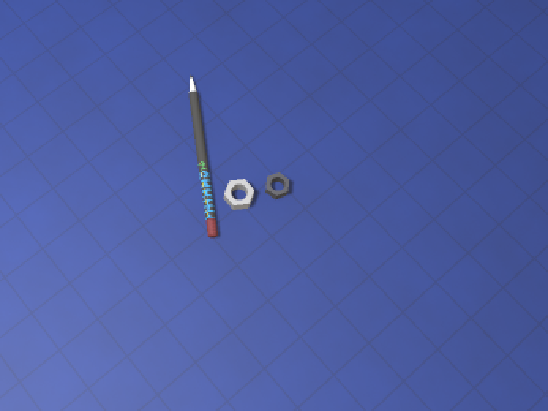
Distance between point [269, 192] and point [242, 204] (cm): 2.3 centimeters
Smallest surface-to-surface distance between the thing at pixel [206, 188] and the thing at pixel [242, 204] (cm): 0.8 centimeters
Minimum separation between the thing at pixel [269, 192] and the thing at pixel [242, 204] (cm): 0.9 centimeters
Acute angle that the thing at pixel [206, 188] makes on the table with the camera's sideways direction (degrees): 81°
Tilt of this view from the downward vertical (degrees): 21°
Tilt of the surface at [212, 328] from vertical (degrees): 90°
